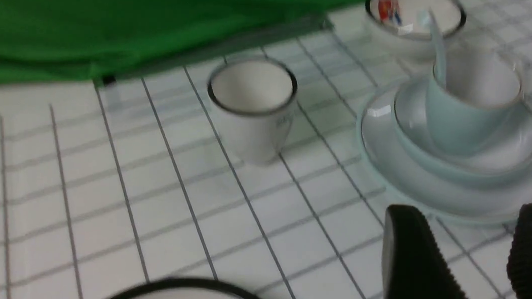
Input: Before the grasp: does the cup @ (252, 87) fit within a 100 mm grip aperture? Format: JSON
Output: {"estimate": true}
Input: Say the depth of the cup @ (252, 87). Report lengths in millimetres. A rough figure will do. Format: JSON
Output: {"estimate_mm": 425}
